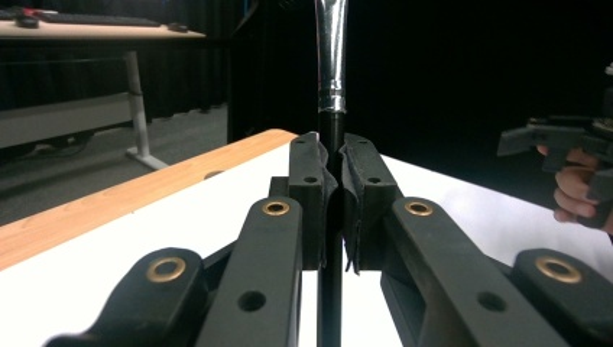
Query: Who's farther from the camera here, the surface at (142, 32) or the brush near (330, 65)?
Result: the surface at (142, 32)
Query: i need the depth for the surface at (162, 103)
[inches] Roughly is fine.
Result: 89in
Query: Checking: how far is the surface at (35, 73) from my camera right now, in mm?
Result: 1449mm
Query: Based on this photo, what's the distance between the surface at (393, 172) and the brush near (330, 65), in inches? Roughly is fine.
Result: 18in
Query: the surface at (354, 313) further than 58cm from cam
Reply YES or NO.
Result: NO
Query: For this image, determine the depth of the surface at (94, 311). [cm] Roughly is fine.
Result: 25cm
